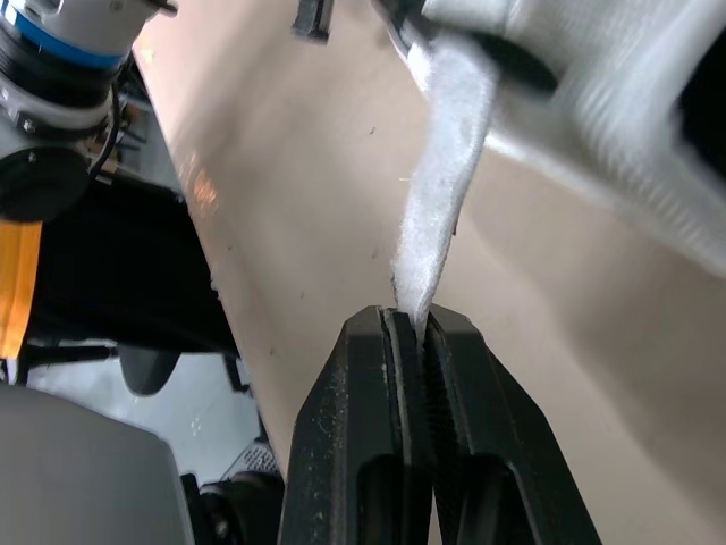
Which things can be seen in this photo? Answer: In view are black gripper fingers, a white strap, blurry white material, a beige tabletop, part of a robot arm with a blue band, and something orange.
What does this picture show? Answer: A black robot gripper is pinching the end of a pale strip of material above a beige surface.
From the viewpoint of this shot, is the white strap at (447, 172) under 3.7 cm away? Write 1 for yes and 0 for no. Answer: 0
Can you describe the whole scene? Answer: A black two-fingered gripper holds a fuzzy white strap over a beige tabletop, with blurry white material at the upper right. To the left, past the table's edge, are a grey and black robot arm with a blue band, an orange object and a pale floor. A grey rounded shape fills the lower left corner.
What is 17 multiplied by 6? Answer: It's 102
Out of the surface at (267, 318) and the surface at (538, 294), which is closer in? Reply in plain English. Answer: The surface at (538, 294), it seems.
